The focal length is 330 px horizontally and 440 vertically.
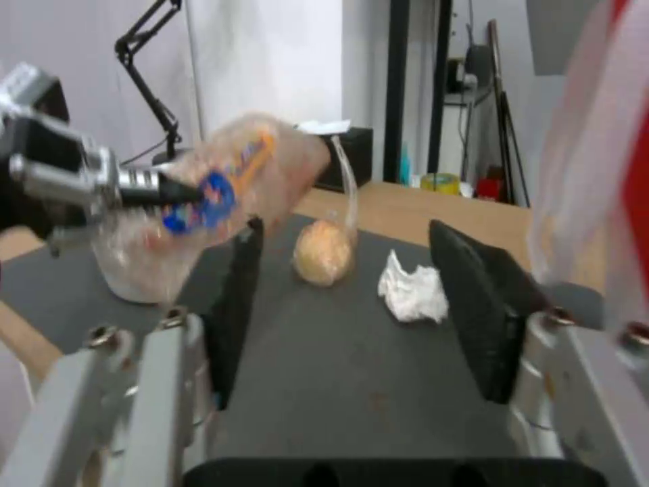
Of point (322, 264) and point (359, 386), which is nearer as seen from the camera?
point (359, 386)

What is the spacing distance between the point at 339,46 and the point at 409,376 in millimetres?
692

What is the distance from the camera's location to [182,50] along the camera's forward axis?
1061 millimetres

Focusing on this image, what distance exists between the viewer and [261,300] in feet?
1.380

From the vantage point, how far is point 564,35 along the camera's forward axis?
1424mm

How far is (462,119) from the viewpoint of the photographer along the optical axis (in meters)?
1.802

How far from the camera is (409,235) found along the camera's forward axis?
1.889 ft

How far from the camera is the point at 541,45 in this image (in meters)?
1.603

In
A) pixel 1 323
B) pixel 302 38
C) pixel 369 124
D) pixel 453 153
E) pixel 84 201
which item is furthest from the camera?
pixel 453 153

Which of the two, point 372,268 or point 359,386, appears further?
point 372,268

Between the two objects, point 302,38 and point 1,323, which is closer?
point 1,323

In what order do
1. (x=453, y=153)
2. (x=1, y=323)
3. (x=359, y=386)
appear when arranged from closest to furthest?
(x=359, y=386) → (x=1, y=323) → (x=453, y=153)

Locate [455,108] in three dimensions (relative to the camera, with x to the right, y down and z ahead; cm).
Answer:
(71.1, -55.4, 179.3)

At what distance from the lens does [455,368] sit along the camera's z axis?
1.088 feet

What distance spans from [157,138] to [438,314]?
3.963 feet

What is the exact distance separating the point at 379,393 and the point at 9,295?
489 mm

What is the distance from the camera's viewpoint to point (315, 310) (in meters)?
0.405

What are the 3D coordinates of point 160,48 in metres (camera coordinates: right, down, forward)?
(-0.562, -0.496, 1.105)

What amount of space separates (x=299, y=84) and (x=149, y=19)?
498mm

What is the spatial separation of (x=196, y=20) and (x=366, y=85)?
0.559 meters

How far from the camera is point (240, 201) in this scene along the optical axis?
0.304m

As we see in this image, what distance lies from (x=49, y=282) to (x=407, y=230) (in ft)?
1.799

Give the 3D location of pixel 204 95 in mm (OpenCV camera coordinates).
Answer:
(-408, -373, 1097)
